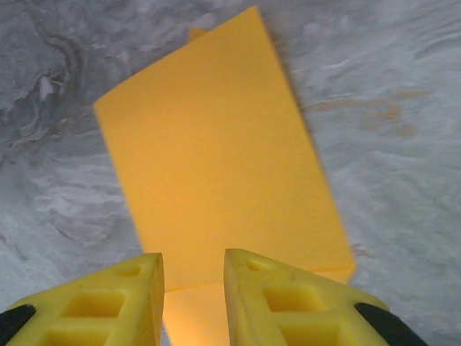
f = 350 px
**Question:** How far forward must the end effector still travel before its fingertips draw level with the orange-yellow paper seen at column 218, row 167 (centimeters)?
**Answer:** Something like 6.2 centimetres.

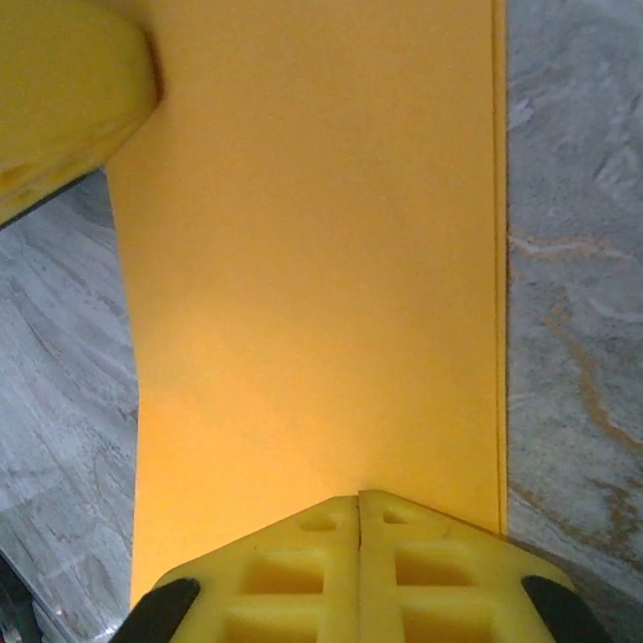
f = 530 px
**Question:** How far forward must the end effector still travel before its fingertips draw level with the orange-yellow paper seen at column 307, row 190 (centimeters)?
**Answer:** Something like 1.4 centimetres.

